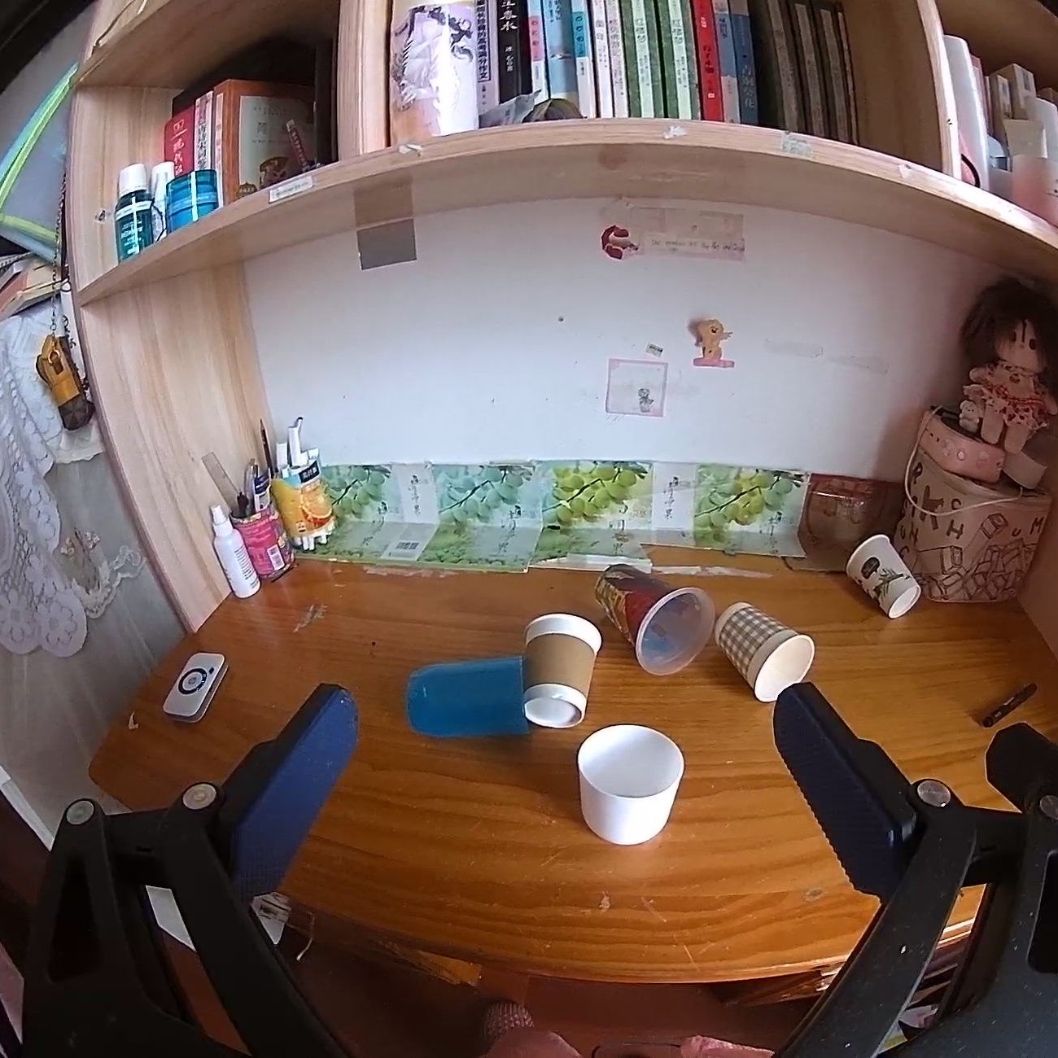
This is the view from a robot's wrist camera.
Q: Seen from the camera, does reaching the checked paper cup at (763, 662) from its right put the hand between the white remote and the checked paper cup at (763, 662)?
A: No.
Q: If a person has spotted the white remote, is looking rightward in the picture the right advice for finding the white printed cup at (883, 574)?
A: Yes.
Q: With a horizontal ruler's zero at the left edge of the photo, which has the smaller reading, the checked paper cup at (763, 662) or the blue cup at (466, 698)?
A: The blue cup.
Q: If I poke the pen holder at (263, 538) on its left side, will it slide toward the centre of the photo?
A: Yes.
